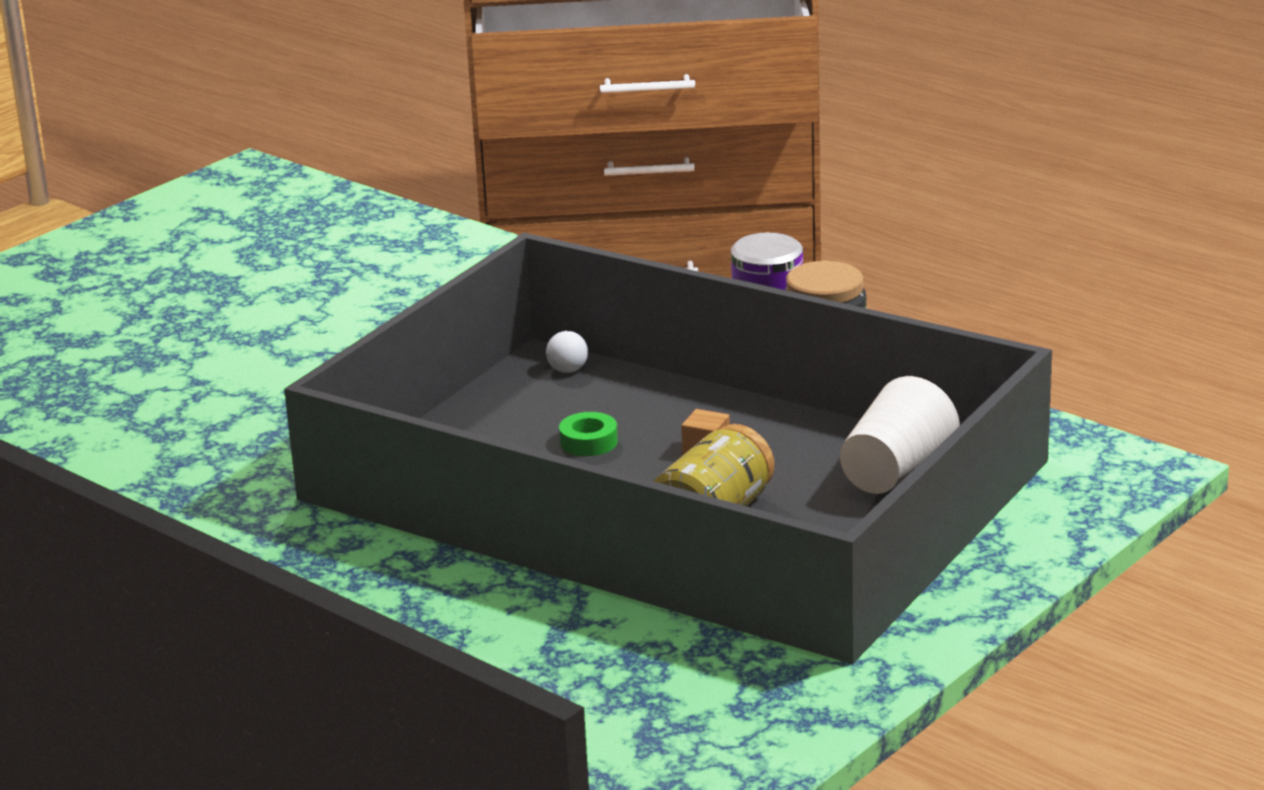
direct distance the ball at 567,352–the point at 777,470 - 1 ft
measured distance the point at 917,376 to the point at 361,509 - 2 ft
depth reading for the ball at 567,352 - 9 ft
the cup at 897,434 / the point at 901,309 distance - 6 ft
the cup at 897,434 depth estimate - 8 ft
Euclidean the point at 857,414–the point at 993,173 - 8 ft
far object the point at 777,470 vs the point at 1211,550 - The point at 1211,550
